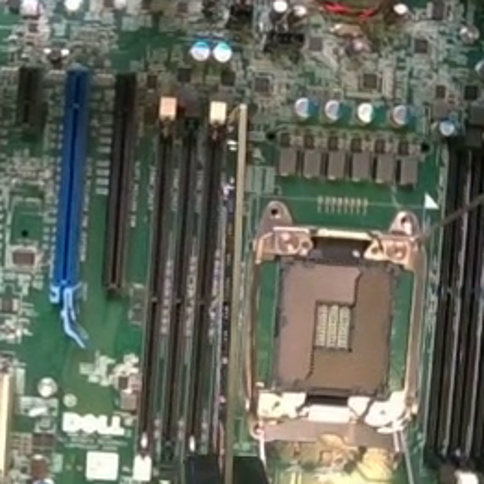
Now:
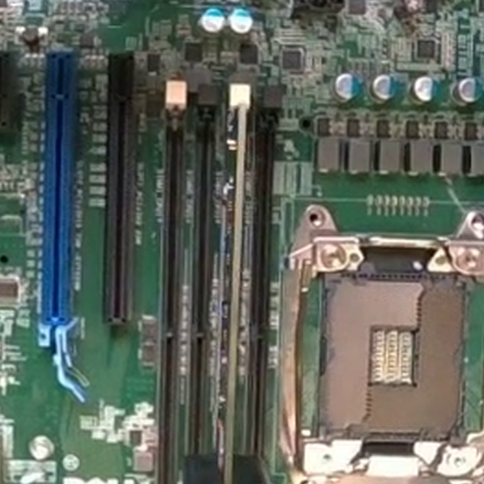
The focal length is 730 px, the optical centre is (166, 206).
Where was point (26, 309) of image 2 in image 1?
[41, 274]
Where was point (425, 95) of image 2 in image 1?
[366, 117]
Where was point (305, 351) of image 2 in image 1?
[263, 319]
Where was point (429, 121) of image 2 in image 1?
[370, 138]
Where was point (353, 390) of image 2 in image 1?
[300, 352]
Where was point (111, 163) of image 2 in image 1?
[114, 160]
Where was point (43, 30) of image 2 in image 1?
[65, 52]
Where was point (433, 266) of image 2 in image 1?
[368, 255]
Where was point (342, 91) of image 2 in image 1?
[300, 111]
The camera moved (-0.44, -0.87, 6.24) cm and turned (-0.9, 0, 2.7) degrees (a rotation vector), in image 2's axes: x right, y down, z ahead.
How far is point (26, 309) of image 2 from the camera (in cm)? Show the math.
In image 1: (41, 274)
Lens distortion: small
Without the rotation = (41, 274) rotated by (0.9, 0, -2.7) degrees = (44, 268)
Parallax in y = 268 - 309 = -41 px
Pixels from centre = 268 - 206 = 62 px
Depth = (focal length * move down - pixels from centre * move ahead) / parallax = (730 * (-0.87) - 62 * 6.24) / (-41) = (-635.1 - 386.88) / (-41) = -1021.98 / (-41) = 24.9 cm
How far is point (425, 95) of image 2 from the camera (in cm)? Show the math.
In image 1: (366, 117)
Lens distortion: small
Without the rotation = (366, 117) rotated by (0.9, 0, -2.7) degrees = (362, 96)
Parallax in x = 362 - 425 = -63 px
Pixels from centre = 362 - 166 = 196 px
Depth = (focal length * move right - pixels from centre * move ahead) / parallax = (730 * (-0.44) - 196 * 6.24) / (-63) = (-321.2 - 1223.04) / (-63) = -1544.24 / (-63) = 24.5 cm
